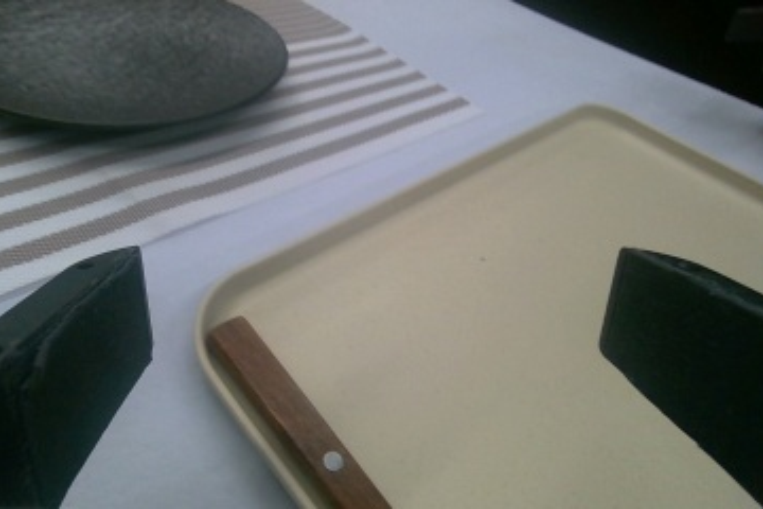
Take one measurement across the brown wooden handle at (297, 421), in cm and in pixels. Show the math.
Real size ≈ 1.4 cm
Edge pixels: (279, 436), (314, 408)
Size in pixels = sqrt((314 - 279)^2 + (436 - 408)^2) = 45 px
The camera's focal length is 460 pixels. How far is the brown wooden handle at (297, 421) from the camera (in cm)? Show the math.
Distance = focal length * real size / size in pixels = 460 * 1.4 / 45 = 14.3 cm
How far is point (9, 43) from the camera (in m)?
0.28
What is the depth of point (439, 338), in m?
0.20
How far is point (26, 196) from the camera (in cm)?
21.1
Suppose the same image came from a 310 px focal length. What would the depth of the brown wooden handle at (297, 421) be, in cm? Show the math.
Distance = focal length * real size / size in pixels = 310 * 1.4 / 45 = 9.6 cm
